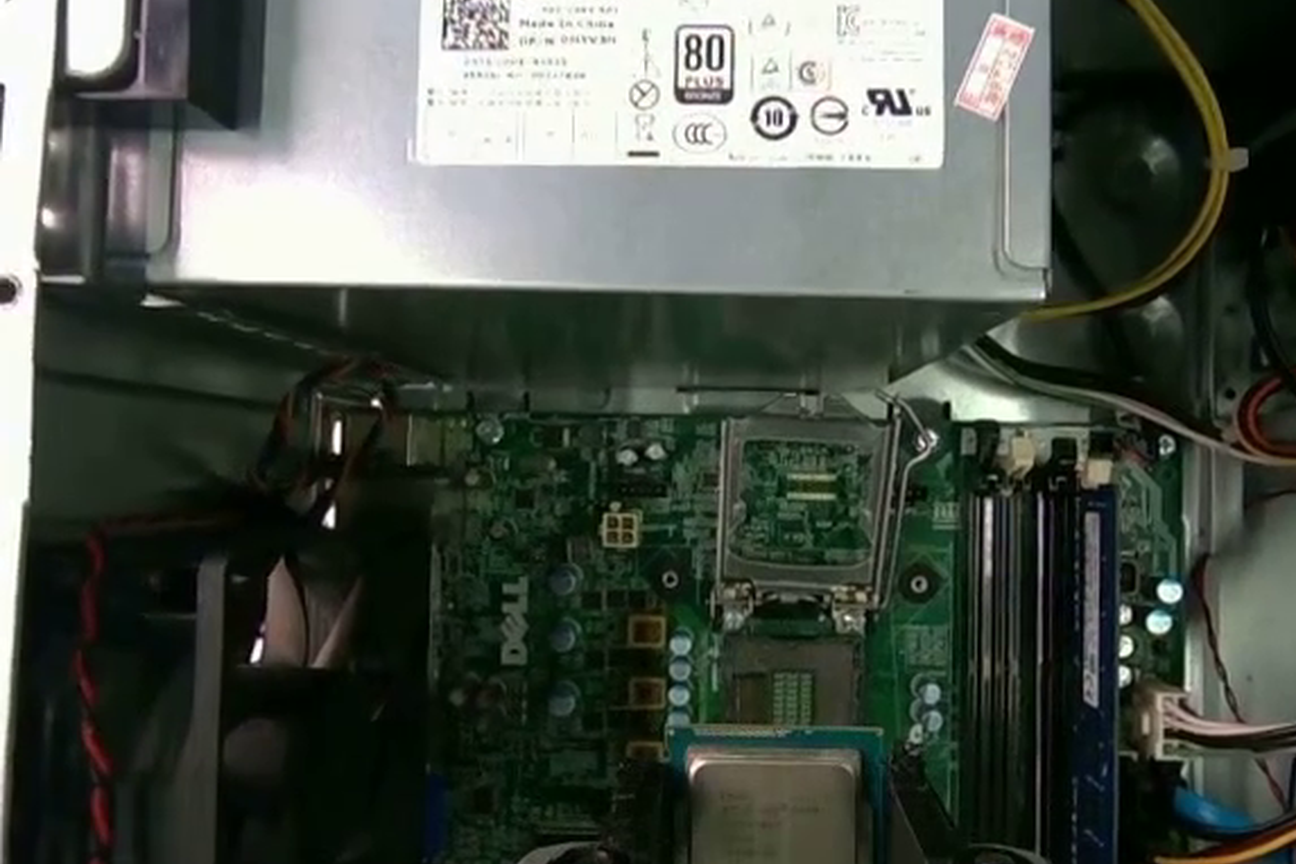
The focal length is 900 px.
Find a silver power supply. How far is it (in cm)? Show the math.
Pixel: (614, 93)
Edges: (186, 139), (1048, 139)
Span in the image = 1048 - 186 = 862 px
Real span: about 12.7 cm
Distance = focal length * real span / span in the image = 900 * 12.7 / 862 = 13.3 cm
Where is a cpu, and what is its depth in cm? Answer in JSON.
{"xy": [774, 835], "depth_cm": 14.6}
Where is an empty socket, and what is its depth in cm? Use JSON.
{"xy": [792, 690], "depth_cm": 26.9}
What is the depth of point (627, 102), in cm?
13.2
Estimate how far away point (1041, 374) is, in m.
0.270
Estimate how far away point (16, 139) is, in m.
0.117
